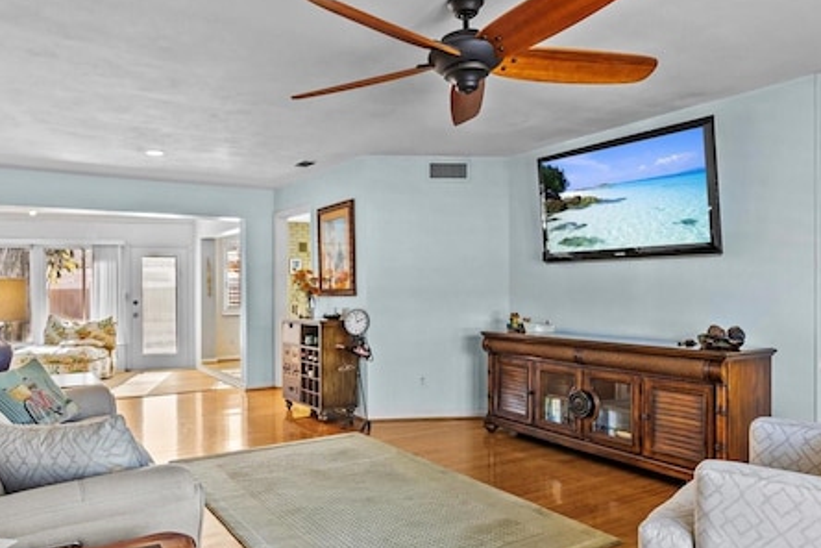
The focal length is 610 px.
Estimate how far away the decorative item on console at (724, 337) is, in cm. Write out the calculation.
Opposite edges: (697, 336), (745, 339)
True size ≈ 29.7 cm
Size in pixels = √((745 − 697)² + (339 − 336)²) = 48 px
Distance = focal length × true size / size in pixels = 610 × 29.7 / 48 = 377.4 cm
